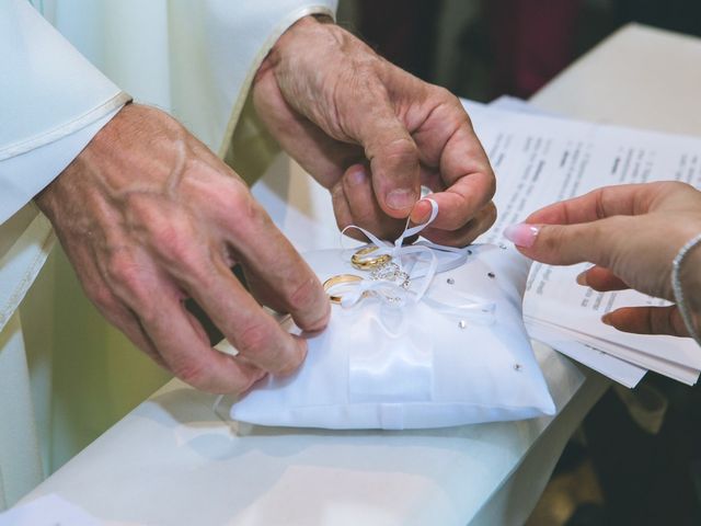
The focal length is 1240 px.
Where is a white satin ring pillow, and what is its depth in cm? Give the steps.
Position in the image: (413, 356)
Edge pixels: (232, 406), (525, 330)
Size in pixels = sqrt((525 - 232)**2 + (406 - 330)**2) = 303 px
True size ~ 15.5 cm
Distance from the camera = focal length * true size / size in pixels = 1240 * 15.5 / 303 = 63.4 cm
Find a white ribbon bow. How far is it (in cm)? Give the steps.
Position in the image: (417, 271)
Edge pixels: (343, 233), (494, 304)
Size in pixels = sqrt((494 - 343)**2 + (304 - 233)**2) = 167 px
True size ~ 9.0 cm
Distance from the camera = focal length * true size / size in pixels = 1240 * 9.0 / 167 = 66.8 cm
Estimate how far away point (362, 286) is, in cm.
65.9
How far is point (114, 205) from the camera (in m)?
0.63
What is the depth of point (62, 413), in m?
0.82
